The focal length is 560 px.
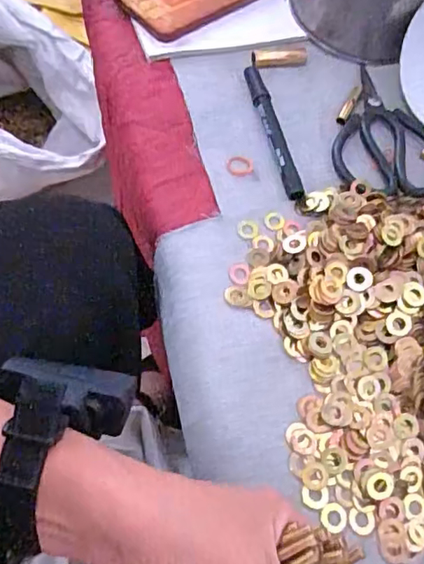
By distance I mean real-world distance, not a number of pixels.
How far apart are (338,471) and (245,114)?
0.943 feet

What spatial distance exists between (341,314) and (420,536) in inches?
5.59

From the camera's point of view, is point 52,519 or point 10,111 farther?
point 10,111

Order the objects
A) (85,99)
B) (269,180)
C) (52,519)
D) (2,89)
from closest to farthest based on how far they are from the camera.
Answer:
(52,519)
(269,180)
(85,99)
(2,89)

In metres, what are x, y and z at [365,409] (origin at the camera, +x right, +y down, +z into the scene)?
(0.099, 0.082, 0.352)

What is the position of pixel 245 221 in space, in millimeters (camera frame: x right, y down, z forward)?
(26, -46, 416)

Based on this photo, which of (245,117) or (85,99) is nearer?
(245,117)

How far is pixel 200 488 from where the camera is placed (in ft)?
0.898

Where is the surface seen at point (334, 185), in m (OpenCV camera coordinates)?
(0.097, -0.076, 0.431)

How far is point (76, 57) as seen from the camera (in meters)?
0.678

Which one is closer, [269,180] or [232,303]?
[232,303]

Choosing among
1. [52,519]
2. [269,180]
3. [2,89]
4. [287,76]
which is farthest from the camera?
[2,89]

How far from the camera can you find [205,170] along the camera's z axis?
0.435 meters

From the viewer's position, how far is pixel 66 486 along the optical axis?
0.873 feet

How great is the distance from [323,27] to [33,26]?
361mm

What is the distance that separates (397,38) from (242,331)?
30.3cm

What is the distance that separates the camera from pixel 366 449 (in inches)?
13.45

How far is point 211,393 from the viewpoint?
36.9 centimetres

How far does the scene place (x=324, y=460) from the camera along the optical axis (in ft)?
1.119

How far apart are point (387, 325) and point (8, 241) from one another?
0.254m

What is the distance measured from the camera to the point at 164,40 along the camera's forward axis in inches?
18.92

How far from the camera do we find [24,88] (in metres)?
0.911

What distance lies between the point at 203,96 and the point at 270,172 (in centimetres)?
9.4
